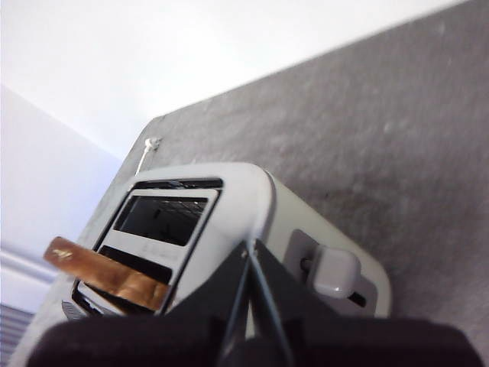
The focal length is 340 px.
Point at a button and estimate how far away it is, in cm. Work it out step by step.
Pixel: (334, 274)
Edges: (329, 296), (341, 249)
Span in the image = sqrt((341 - 329)**2 + (296 - 249)**2) = 49 px
True span ~ 2.8 cm
Distance from the camera = focal length * true span / span in the image = 340 * 2.8 / 49 = 19.4 cm
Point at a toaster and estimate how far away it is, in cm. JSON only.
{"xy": [251, 206], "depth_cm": 20.8}
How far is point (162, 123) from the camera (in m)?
1.051
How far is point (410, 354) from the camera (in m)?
0.053
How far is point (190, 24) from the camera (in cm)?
67.5
